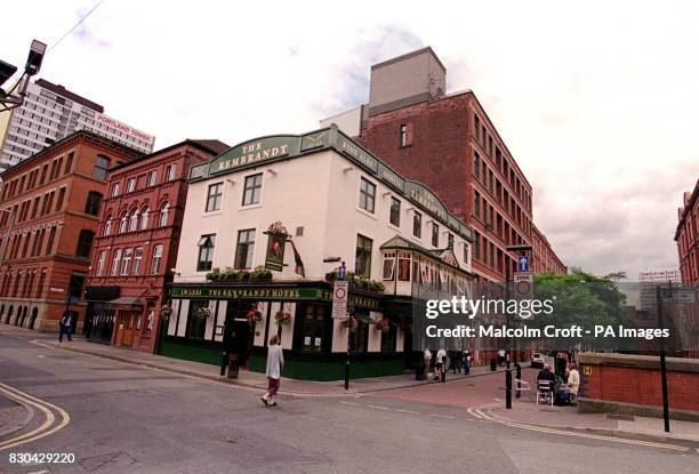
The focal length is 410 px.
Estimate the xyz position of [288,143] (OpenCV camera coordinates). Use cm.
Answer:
(-334, -512, 2230)

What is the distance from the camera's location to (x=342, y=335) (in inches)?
776

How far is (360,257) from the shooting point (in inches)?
871

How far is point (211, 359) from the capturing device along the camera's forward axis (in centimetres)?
2170

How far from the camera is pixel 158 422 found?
8578 millimetres

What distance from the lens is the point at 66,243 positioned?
3803 cm

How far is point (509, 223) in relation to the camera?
48.9 m

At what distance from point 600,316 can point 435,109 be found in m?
29.0

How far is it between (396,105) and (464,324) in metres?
30.2

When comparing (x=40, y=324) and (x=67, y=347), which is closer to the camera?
(x=67, y=347)

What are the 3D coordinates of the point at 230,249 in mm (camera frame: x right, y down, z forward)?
(-6755, 711, 23094)

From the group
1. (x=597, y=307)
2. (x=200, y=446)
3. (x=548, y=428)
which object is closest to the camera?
(x=200, y=446)

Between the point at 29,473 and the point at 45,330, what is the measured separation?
3850 cm

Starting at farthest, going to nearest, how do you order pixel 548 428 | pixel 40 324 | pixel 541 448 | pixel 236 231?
pixel 40 324 → pixel 236 231 → pixel 548 428 → pixel 541 448

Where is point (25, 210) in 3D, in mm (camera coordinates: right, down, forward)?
(-36649, -2973, 46188)

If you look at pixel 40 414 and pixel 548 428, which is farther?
pixel 548 428

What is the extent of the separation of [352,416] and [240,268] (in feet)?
43.3

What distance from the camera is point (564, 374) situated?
2072 centimetres

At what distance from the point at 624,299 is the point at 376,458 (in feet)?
26.9

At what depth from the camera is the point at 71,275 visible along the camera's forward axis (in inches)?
1500

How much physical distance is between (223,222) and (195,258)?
3032 millimetres

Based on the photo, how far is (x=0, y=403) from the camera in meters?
9.30

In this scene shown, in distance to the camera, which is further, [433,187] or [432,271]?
[433,187]
